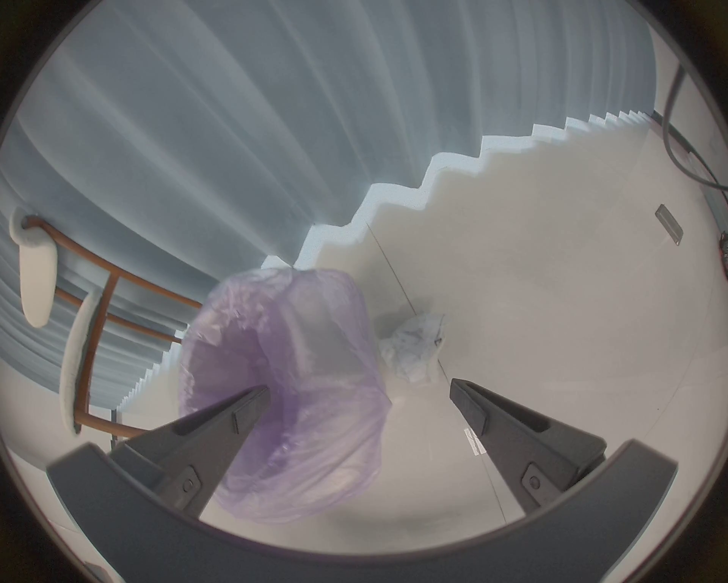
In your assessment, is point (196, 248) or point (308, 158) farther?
point (196, 248)

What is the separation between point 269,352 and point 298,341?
2.9 cm

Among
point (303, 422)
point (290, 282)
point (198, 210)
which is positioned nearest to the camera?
point (303, 422)

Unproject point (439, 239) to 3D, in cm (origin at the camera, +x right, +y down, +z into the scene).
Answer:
(16.5, -11.2, 40.2)

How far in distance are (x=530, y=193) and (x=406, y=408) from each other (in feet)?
1.755

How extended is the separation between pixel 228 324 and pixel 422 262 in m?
0.357

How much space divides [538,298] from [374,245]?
0.361 m

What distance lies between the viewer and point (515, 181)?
0.369 metres

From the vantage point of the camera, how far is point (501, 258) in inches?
12.96

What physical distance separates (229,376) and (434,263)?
405 mm

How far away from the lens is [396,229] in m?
0.460

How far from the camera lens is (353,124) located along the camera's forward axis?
1.157 ft

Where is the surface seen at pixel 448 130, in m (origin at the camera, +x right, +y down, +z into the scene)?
(0.218, -0.409, 0.388)

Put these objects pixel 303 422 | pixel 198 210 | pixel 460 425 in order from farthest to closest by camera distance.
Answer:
pixel 198 210 > pixel 460 425 > pixel 303 422

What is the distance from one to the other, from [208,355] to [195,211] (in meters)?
0.380

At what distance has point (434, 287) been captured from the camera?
1.200ft

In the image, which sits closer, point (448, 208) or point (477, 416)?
point (477, 416)

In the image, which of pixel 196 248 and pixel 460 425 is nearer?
pixel 460 425

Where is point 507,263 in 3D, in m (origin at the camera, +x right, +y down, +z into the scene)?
(0.275, -0.054, 0.321)

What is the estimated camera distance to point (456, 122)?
0.355 m

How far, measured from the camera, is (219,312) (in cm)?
19.7

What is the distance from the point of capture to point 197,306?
1.724 ft

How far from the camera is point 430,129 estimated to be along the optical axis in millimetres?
404
